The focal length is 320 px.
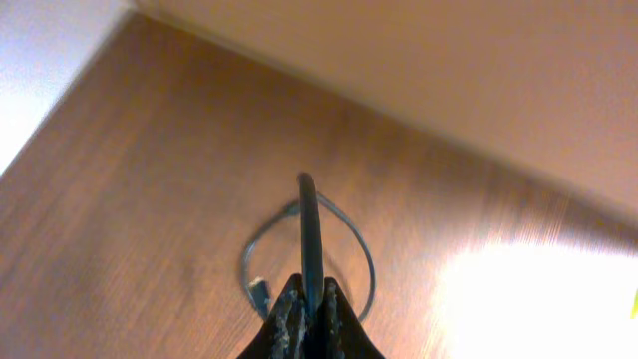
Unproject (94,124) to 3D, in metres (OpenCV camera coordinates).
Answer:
(-0.334, -0.081, 0.483)

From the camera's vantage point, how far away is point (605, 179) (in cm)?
35.4

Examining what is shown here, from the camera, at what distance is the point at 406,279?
39.6 centimetres

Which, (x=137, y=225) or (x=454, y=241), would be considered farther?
(x=137, y=225)

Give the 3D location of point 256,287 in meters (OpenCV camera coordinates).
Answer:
(-0.075, 0.137, 0.404)

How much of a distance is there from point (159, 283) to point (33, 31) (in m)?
0.366

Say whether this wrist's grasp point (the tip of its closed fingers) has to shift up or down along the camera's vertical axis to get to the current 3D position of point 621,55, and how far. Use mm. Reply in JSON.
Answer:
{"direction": "up", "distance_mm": 125}

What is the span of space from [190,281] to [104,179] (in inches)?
7.78

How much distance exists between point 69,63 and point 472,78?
550 millimetres

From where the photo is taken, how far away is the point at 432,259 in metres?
0.401

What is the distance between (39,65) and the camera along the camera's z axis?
442 mm

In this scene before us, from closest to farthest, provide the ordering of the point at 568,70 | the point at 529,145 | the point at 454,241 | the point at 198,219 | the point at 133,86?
1. the point at 568,70
2. the point at 529,145
3. the point at 454,241
4. the point at 198,219
5. the point at 133,86

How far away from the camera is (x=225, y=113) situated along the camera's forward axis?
1.564 feet

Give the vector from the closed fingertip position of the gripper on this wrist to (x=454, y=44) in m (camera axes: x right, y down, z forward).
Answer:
(0.126, -0.157, 0.199)

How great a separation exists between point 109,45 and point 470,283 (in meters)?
0.641

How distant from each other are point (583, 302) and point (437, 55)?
0.338m

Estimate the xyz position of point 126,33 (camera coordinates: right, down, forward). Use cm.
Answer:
(-31.4, -23.9, 52.9)

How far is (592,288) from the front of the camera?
382 mm

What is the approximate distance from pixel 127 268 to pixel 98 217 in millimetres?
86

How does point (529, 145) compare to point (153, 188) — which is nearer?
point (529, 145)

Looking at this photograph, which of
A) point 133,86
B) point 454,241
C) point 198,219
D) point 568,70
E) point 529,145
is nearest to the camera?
point 568,70

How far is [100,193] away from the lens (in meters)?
0.451

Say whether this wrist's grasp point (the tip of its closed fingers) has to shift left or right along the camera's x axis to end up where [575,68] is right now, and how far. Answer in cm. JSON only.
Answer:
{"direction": "right", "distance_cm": 20.8}

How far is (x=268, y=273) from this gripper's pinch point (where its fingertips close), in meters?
0.330

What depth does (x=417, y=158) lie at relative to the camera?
17.35 inches

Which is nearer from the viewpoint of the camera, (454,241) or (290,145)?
(454,241)

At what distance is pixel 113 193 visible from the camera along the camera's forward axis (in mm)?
450
